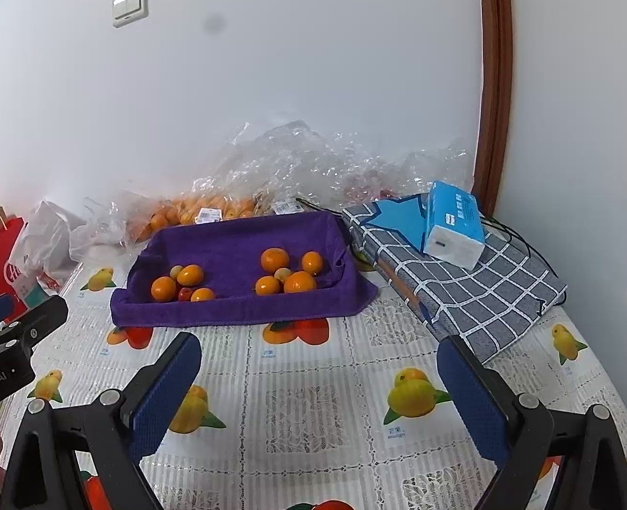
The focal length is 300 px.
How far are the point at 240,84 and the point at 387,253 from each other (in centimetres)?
44.9

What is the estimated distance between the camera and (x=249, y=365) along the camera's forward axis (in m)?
0.33

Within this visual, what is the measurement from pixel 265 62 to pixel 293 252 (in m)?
0.39

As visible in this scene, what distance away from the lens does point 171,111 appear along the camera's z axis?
0.54m

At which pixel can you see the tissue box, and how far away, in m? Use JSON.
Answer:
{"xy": [453, 228], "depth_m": 0.391}

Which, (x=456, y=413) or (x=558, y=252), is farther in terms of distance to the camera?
(x=558, y=252)

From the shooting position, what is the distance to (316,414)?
27.1 cm

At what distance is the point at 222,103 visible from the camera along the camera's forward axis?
1.794ft

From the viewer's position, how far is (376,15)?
45.4 centimetres

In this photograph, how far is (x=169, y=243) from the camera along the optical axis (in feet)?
1.67

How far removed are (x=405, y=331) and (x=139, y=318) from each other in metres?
0.36

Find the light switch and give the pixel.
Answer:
[130, 5]

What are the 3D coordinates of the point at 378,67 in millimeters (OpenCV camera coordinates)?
(136, -393, 525)

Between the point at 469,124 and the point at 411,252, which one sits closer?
the point at 411,252

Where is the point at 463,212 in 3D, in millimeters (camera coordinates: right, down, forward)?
(238, -67, 425)

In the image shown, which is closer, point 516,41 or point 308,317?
point 308,317

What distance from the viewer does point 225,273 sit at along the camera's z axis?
45.7 cm

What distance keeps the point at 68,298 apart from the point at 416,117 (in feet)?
2.69

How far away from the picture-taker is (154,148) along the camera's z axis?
1.903ft
